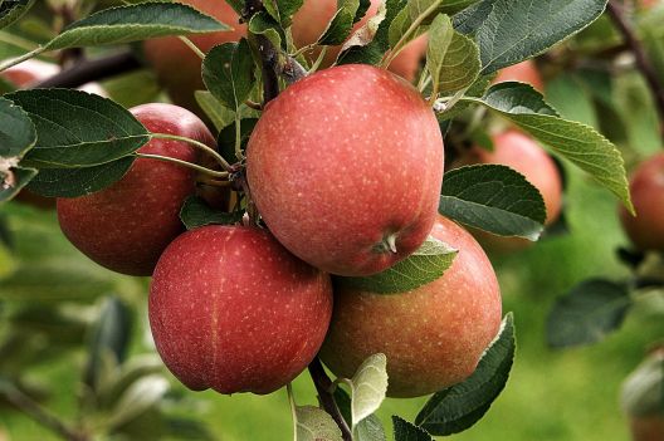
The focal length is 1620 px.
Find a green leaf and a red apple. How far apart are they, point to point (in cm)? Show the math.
Green leaf: pixel (561, 135), depth ≈ 63.6 cm
Red apple: pixel (347, 170), depth ≈ 57.6 cm
Gap in the image plane ≈ 8.6 cm
Depth gap = 63.6 - 57.6 = 6.0 cm
Distance = sqrt(gap in the image plane^2 + depth gap^2) = sqrt(8.6^2 + 6.0^2) = 10.5 cm
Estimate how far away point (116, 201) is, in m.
0.65
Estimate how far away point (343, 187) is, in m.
0.58
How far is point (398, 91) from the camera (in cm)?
59.5
